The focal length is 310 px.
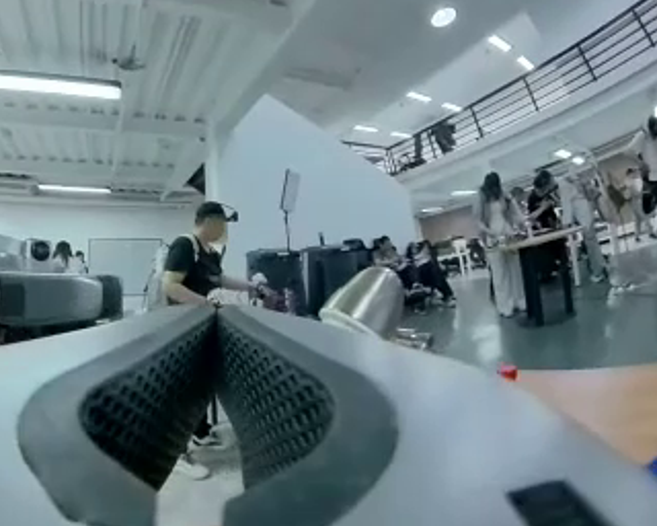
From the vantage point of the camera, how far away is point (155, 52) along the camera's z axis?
1.687m

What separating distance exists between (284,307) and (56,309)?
7.068 feet

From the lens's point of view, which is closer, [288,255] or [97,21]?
[97,21]

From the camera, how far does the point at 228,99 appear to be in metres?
2.468

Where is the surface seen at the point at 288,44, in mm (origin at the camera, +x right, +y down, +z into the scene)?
(-192, -1457, 1758)

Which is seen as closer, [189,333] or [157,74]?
[189,333]

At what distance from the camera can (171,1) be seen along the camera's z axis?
1119mm

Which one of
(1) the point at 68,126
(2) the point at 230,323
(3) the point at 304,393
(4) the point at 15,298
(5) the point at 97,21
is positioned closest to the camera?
(3) the point at 304,393

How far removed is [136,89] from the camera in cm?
208.8

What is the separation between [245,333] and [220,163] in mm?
3277

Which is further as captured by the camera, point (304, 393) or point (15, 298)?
point (15, 298)

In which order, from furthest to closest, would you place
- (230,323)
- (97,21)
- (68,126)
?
(68,126) > (97,21) > (230,323)

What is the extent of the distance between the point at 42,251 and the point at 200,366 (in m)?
0.202

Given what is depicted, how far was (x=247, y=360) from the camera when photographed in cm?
9.7

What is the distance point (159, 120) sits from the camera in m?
2.723

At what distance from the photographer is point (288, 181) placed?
9.995 ft

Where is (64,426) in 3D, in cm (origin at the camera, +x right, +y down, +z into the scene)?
(-4.5, 3.5, 4.5)

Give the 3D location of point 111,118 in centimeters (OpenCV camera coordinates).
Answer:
(-219.9, -141.3, 241.1)

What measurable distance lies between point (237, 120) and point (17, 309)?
10.262 ft

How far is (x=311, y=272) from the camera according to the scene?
12.512 ft

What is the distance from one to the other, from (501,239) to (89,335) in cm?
340.8

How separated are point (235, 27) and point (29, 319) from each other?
7.603 ft

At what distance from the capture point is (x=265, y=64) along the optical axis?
6.376 feet
